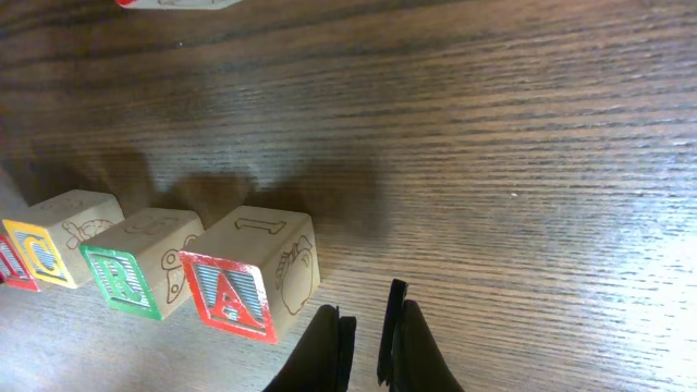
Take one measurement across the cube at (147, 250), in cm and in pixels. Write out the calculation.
Actual size: about 3.9 cm
Edge pixels: (130, 218), (178, 306)
Apparent size = sqrt((178 - 130)^2 + (306 - 218)^2) = 100 px
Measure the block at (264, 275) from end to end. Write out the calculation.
Actual size: about 4.6 cm
Edge pixels: (183, 265), (320, 282)
Apparent size = sqrt((320 - 183)^2 + (282 - 265)^2) = 138 px
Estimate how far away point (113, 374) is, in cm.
24.9
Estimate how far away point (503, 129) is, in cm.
8.5
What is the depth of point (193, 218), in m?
0.137
